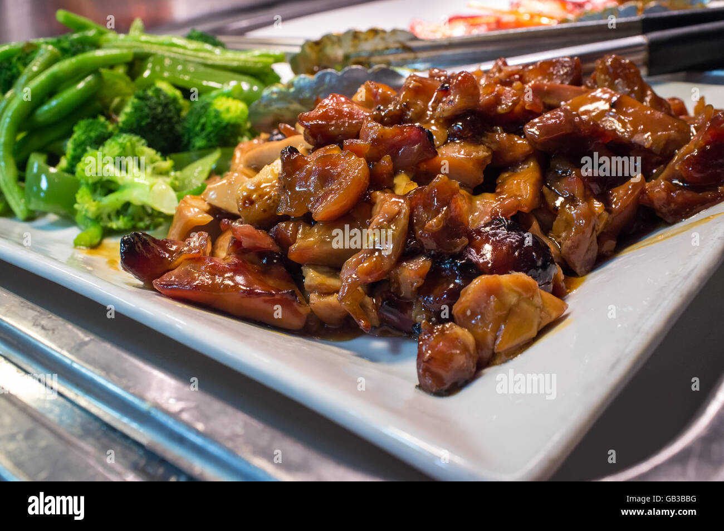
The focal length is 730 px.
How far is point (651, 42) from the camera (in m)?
0.321
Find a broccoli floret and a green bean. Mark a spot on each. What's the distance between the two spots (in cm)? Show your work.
Broccoli floret: at (125, 185), depth ≈ 31.9 cm
Green bean: at (190, 46), depth ≈ 41.7 cm
Difference in the image plane ≈ 9.0 cm
Depth difference = 41.7 - 31.9 = 9.8 cm
Straight-line distance = √(difference in the image plane² + depth difference²) = √(9.0² + 9.8²) = 13.3 cm
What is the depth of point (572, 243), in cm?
21.8
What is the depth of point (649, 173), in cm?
24.0
